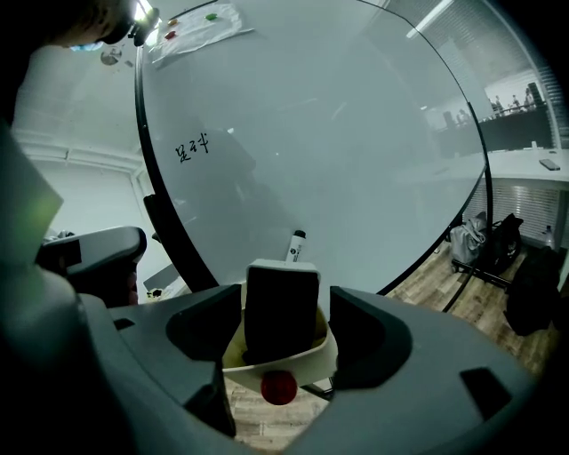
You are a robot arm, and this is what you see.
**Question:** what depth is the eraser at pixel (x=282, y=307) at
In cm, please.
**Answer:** 8.8

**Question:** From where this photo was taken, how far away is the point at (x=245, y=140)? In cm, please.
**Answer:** 14.4

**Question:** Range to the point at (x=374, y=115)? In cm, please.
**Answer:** 15.3

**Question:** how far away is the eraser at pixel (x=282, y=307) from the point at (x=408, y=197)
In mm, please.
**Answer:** 255

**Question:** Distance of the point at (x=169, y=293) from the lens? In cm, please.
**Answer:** 115.7

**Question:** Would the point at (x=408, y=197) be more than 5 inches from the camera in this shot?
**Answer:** Yes

